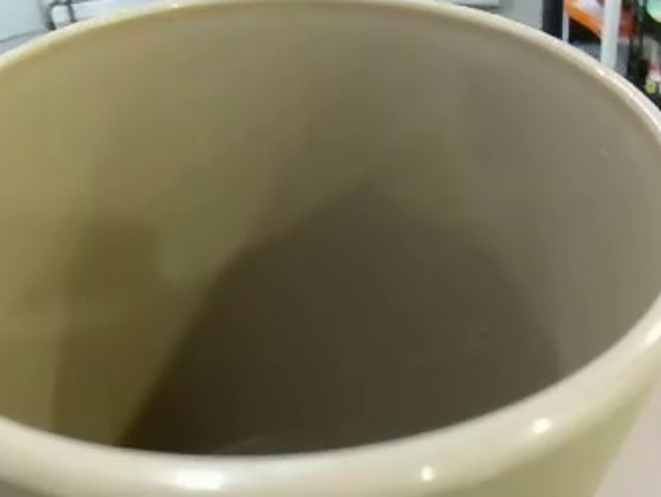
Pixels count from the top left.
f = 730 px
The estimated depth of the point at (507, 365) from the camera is 112 mm.
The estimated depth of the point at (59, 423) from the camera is 109 mm.
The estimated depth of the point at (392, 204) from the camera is 118 mm.
